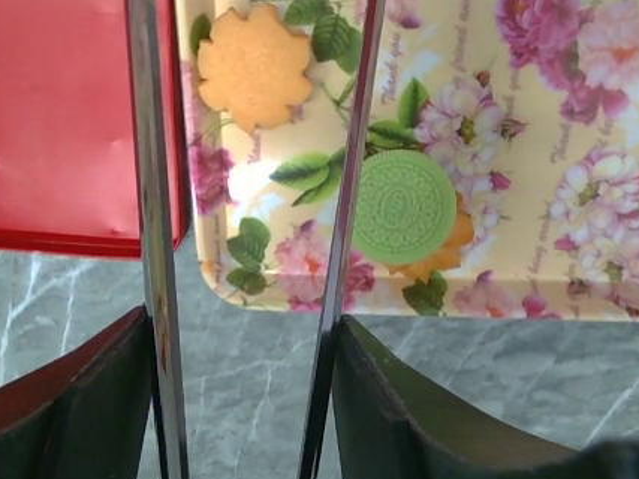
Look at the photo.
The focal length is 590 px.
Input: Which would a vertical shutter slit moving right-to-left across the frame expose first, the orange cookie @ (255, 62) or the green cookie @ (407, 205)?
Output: The green cookie
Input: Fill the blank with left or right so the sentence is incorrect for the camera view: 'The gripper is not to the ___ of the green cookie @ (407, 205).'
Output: Left
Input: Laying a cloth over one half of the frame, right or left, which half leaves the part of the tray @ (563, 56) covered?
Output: Right
